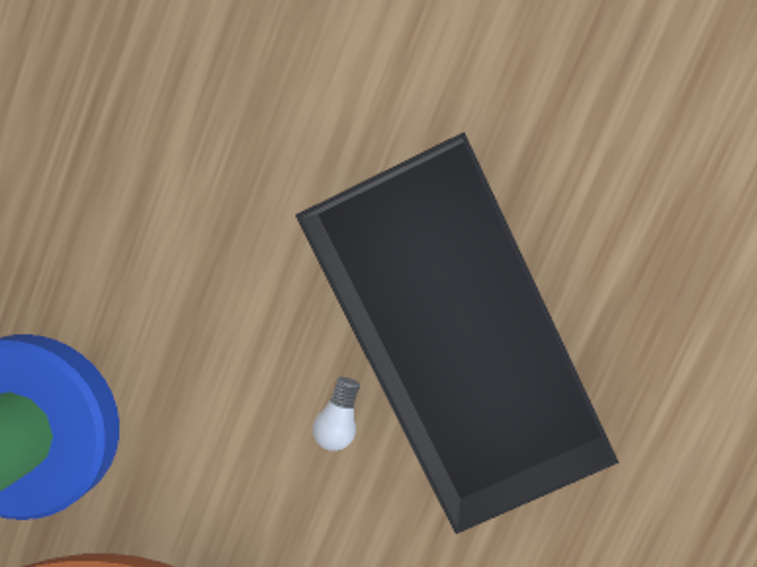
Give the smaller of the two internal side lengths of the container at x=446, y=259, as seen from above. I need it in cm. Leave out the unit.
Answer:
7.7
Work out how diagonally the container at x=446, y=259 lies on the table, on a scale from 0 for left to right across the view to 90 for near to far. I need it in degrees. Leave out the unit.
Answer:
64
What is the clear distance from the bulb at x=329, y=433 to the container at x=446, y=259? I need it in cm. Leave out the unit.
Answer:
1.5
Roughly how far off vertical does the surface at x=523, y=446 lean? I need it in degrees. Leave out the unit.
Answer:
90
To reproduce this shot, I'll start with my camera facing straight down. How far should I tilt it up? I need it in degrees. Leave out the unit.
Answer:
10
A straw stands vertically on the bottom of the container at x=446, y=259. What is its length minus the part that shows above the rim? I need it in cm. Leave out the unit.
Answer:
3.7
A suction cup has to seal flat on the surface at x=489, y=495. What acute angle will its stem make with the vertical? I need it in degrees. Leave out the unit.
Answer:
89
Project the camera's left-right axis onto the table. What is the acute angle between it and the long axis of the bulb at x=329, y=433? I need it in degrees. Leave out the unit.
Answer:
73
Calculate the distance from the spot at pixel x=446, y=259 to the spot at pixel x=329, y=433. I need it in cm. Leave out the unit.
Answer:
9.9
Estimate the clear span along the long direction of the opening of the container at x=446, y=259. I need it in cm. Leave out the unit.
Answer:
15.6
